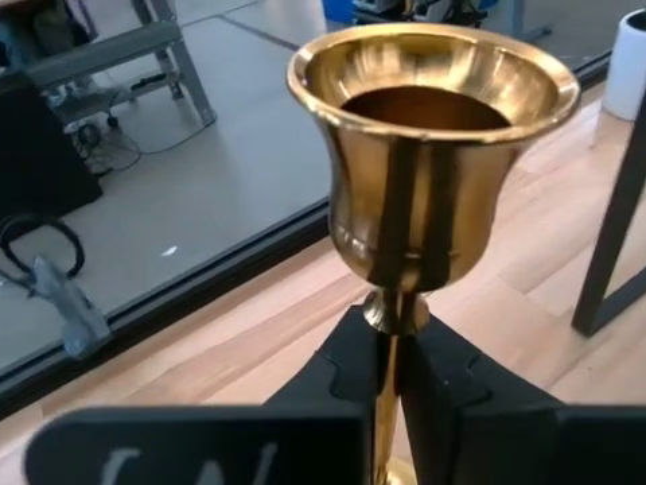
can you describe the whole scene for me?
a black gripper is around the thin stem of a polished gold holder with a flared, open top. behind it is a light wood-look surface, with a white cylindrical object and a black frame on the right. on the left, past a dark-edged glass panel, there's a grey floor with cables and a metal frame.
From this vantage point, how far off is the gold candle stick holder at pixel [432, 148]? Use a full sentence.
The distance between the lens and the gold candle stick holder at pixel [432, 148] is 0.06 m.
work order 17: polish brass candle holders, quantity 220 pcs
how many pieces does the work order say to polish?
the work order says 220 pcs.
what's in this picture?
a shiny gold candlestick-style holder is between dark gripper fingers, with a light wood floor and a glass panel behind it.
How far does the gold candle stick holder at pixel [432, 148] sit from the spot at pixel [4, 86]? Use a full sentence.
Going straight from the spot at pixel [4, 86] to the gold candle stick holder at pixel [432, 148] covers 2.20 m.
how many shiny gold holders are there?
just one
